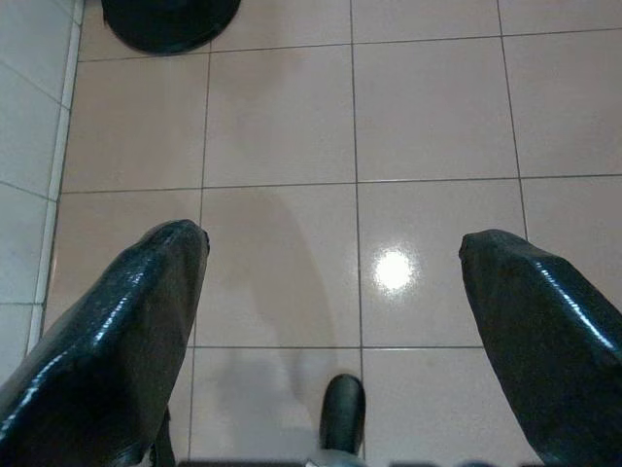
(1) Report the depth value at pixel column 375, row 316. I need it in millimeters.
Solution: 667 mm
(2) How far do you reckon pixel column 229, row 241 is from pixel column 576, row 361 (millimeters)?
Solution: 688 mm
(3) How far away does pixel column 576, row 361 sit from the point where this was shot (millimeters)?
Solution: 62 mm
